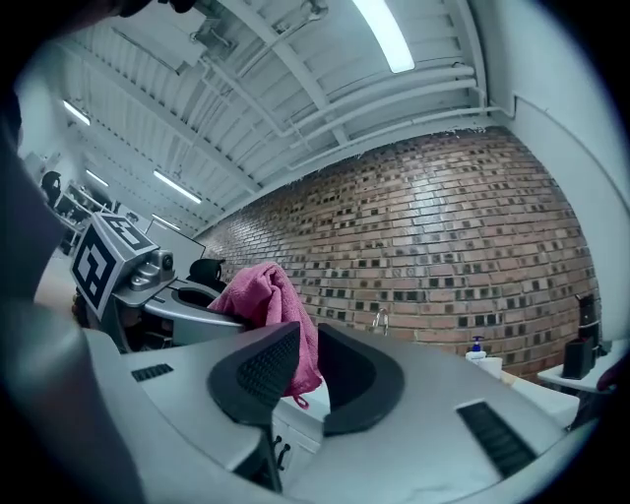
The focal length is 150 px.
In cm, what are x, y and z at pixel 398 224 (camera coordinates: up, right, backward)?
(15.3, 52.1, -80.9)

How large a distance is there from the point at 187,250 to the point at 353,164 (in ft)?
10.178

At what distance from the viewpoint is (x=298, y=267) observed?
110.6 centimetres

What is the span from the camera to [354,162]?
1.277 meters

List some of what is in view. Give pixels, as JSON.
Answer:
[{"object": "cloth", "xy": [267, 300]}]

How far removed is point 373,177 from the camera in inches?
42.25

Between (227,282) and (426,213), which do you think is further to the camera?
(227,282)

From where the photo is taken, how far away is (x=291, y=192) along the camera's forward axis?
65.42 inches

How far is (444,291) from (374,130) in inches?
65.66

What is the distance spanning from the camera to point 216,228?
9.639 feet

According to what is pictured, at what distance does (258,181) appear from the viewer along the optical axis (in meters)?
2.426

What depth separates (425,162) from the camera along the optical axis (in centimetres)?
84.7

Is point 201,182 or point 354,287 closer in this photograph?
point 354,287

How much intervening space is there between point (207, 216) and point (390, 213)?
455.5 cm

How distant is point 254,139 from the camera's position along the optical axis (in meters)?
1.688

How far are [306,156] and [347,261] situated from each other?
65.91 inches

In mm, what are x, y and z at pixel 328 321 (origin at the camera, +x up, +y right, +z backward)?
(-409, 98, -804)

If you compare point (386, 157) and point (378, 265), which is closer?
point (378, 265)
